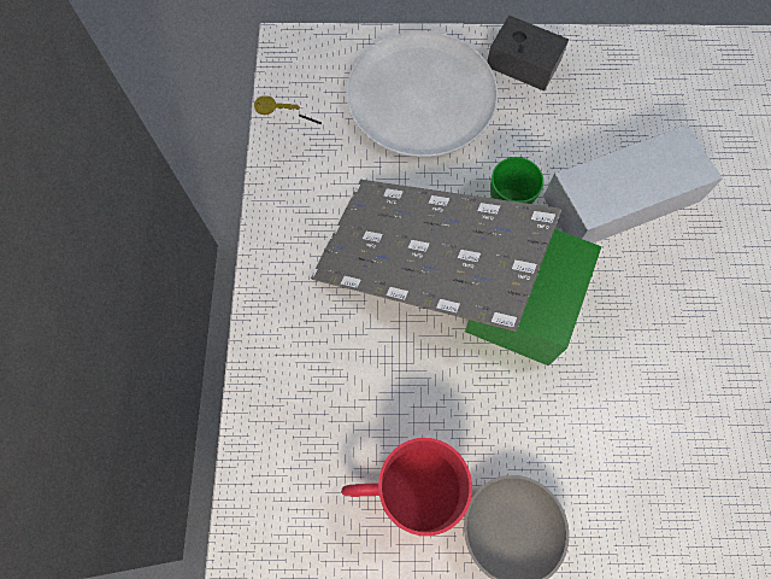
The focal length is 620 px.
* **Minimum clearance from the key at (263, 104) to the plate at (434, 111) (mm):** 64
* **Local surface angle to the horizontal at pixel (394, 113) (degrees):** 0
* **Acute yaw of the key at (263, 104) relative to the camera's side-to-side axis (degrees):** 14
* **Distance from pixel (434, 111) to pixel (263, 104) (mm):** 225
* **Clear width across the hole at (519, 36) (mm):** 18
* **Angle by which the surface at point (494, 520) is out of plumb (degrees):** 90
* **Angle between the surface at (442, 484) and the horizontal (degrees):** 0
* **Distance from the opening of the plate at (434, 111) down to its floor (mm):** 12
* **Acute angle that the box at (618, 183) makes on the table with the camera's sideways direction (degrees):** 22
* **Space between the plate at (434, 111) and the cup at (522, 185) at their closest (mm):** 66
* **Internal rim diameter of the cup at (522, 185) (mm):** 56
